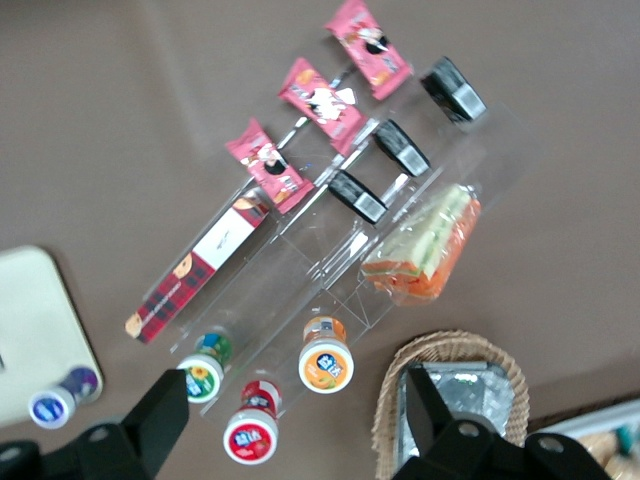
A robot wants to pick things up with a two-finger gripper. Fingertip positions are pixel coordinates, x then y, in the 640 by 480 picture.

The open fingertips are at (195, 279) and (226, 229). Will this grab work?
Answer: No

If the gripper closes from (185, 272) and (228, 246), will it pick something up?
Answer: No

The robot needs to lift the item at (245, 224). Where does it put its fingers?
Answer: [[182, 252], [217, 282]]

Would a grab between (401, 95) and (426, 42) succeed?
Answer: No

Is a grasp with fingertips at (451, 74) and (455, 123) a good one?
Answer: No

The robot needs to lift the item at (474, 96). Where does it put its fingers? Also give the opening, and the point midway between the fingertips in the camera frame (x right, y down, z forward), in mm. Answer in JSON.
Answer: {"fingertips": [[436, 116], [470, 81]], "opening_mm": 56, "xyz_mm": [153, -167, 453]}

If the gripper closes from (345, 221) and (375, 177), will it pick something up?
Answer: Yes

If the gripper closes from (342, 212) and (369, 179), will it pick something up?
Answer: Yes

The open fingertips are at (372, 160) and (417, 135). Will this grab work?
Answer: Yes

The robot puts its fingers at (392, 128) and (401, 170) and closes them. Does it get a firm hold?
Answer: No

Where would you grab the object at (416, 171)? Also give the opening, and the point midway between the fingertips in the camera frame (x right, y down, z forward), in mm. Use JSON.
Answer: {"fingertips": [[381, 164], [413, 135]], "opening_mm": 51, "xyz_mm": [88, -109, 464]}

